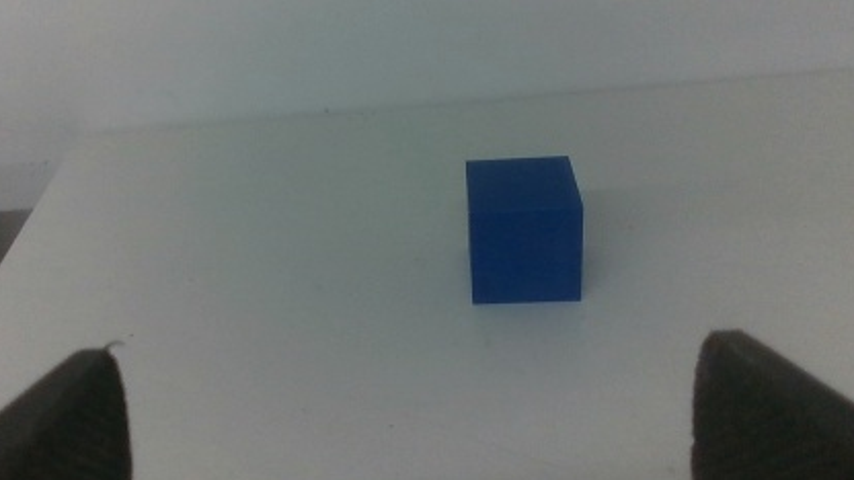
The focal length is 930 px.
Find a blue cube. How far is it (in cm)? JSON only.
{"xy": [524, 193], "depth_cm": 41.3}
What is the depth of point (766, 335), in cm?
39.4
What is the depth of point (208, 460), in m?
0.361
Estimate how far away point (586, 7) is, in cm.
60.9
